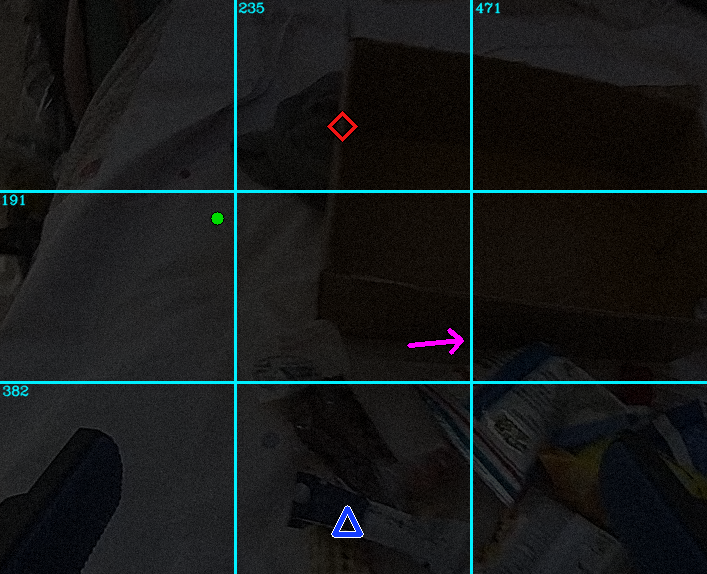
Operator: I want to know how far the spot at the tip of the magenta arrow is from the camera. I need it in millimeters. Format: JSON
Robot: {"value_mm": 361}
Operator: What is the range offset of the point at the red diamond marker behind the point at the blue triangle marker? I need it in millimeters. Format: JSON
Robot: {"value_mm": 82}
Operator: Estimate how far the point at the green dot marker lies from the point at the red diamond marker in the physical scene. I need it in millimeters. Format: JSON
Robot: {"value_mm": 152}
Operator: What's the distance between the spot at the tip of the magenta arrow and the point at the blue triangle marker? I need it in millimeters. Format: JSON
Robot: {"value_mm": 150}
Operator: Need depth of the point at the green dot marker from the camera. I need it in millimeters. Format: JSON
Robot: {"value_mm": 442}
